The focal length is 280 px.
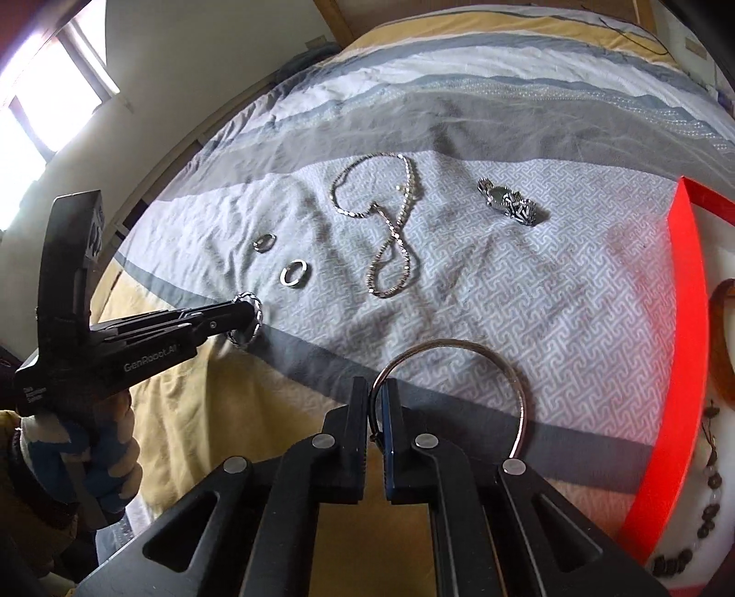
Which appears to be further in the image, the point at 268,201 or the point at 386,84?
the point at 386,84

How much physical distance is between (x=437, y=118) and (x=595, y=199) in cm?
18.2

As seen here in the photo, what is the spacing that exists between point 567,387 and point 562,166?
0.515ft

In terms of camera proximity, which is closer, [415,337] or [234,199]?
[415,337]

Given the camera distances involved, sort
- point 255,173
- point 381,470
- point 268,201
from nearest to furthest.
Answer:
point 381,470
point 268,201
point 255,173

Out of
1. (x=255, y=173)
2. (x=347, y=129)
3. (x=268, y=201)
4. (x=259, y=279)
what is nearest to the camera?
(x=259, y=279)

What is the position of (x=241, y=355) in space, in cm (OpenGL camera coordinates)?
(-8.9, -2.8, -17.3)

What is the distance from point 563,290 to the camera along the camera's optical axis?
11.8cm

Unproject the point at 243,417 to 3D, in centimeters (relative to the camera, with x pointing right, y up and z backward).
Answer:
(-7.7, -6.1, -14.6)

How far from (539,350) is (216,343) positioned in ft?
0.69

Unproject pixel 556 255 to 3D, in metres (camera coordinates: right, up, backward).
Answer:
(0.099, 0.031, -0.128)

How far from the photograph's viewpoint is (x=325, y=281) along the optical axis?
175 millimetres

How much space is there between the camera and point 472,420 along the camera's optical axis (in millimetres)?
110

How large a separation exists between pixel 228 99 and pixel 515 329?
1.86 m

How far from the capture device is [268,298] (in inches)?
7.46

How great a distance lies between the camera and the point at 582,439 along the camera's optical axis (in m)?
0.09

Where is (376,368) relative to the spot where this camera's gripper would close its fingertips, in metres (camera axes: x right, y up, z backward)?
(0.000, 0.009, -0.008)

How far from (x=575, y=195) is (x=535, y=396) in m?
0.13

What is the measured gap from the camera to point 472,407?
11.3 cm

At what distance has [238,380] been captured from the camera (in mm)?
163

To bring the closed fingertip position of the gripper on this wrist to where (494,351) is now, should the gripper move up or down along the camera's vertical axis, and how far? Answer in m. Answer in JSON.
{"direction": "up", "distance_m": 0.019}

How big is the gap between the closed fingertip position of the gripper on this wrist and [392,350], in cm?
2.2

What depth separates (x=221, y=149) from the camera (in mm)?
589

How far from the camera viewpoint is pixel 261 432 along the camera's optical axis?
138mm

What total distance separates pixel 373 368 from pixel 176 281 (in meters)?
0.29

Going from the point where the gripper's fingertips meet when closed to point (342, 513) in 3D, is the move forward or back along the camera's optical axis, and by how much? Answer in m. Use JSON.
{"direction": "back", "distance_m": 0.026}

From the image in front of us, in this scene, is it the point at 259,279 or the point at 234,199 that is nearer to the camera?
the point at 259,279
